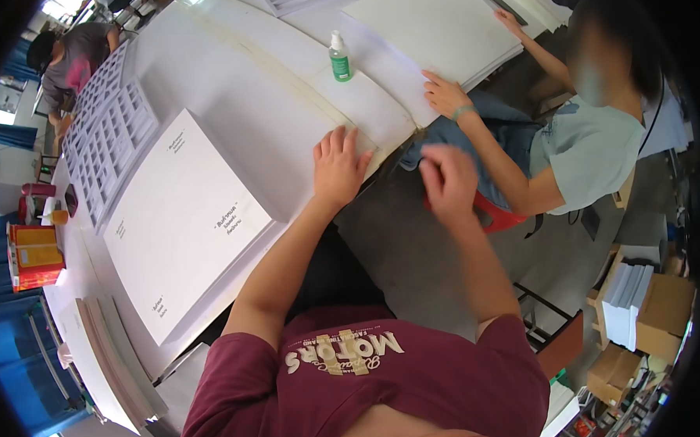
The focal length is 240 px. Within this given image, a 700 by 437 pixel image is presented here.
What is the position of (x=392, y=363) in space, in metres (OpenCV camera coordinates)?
(0.048, 0.157, 0.225)

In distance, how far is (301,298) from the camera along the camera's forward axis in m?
0.512

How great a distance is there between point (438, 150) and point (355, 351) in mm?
275

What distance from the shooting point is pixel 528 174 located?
48.4 centimetres

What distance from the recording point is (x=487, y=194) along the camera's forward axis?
26.08 inches

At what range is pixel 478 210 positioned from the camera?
3.194 feet

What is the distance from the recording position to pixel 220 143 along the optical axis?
0.457 m

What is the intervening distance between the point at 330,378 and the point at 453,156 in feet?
1.003

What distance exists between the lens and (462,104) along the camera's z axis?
0.383 m

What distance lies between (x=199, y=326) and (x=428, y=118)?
69.9 cm

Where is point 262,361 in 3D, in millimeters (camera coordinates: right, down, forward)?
(-88, 146, 203)

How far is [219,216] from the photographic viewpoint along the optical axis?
14.69 inches

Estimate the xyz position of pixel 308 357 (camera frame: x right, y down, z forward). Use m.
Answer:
(-0.045, 0.153, 0.230)

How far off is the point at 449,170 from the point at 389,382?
0.264m

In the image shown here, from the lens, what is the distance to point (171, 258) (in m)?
0.371

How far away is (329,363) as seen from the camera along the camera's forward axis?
229mm
